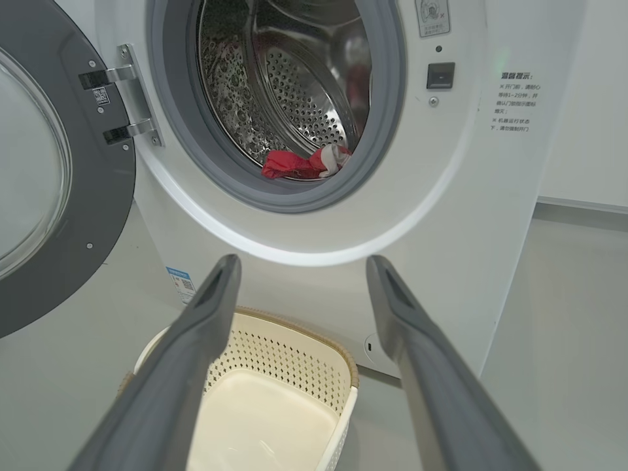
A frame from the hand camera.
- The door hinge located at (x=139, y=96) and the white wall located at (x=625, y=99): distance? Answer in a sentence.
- The 3D distance between the door hinge located at (x=139, y=96) and the white wall located at (x=625, y=99) comes to 90.2 cm.
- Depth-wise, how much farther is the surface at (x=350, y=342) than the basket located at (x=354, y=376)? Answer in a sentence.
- The front-to-back separation from the basket located at (x=354, y=376) back to the surface at (x=350, y=342) is 10.4 cm.
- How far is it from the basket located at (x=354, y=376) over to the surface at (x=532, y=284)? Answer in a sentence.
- Between the basket located at (x=354, y=376) and the surface at (x=532, y=284), the distance is 50.1 cm.
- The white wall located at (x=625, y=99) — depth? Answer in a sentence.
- In camera coordinates, the white wall located at (x=625, y=99) has a depth of 68.7 cm.
